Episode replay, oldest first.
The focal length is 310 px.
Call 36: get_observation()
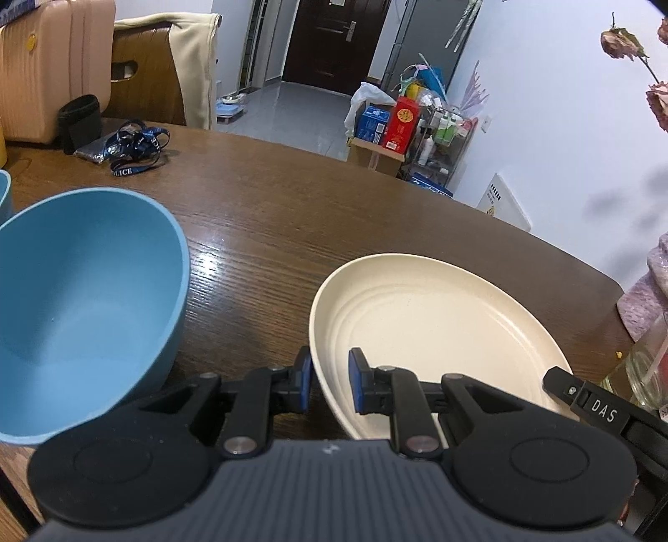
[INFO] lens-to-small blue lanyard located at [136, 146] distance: 294 millimeters
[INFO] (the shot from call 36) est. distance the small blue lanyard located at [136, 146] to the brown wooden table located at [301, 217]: 227 millimeters
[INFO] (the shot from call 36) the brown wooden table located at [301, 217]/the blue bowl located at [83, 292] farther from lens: the brown wooden table
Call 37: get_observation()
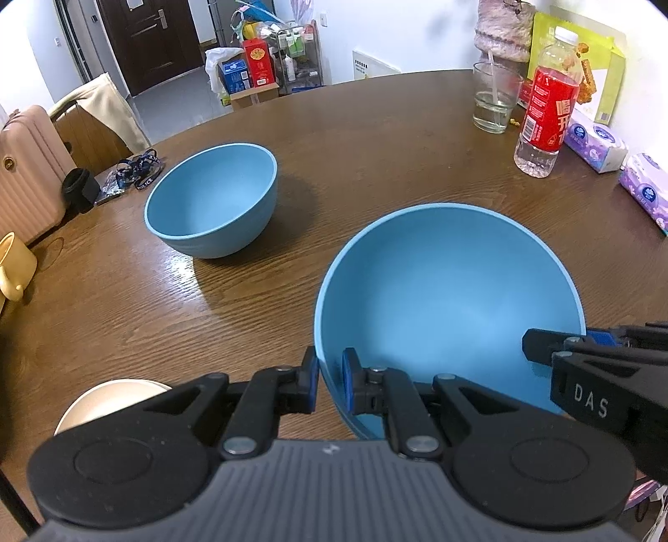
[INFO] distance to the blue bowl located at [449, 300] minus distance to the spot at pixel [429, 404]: 115 millimeters
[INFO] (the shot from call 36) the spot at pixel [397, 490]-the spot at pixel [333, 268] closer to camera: the spot at pixel [397, 490]
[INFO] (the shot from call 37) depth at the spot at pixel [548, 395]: 130 millimeters
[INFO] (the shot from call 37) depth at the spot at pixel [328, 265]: 309 millimeters
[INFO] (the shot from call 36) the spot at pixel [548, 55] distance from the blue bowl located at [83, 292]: 1520 millimeters
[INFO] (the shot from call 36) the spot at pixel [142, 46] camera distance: 409 millimeters
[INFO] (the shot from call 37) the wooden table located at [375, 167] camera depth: 393 millimeters
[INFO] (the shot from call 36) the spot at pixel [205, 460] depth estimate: 51 millimeters
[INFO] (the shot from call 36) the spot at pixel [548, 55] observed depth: 784 millimeters
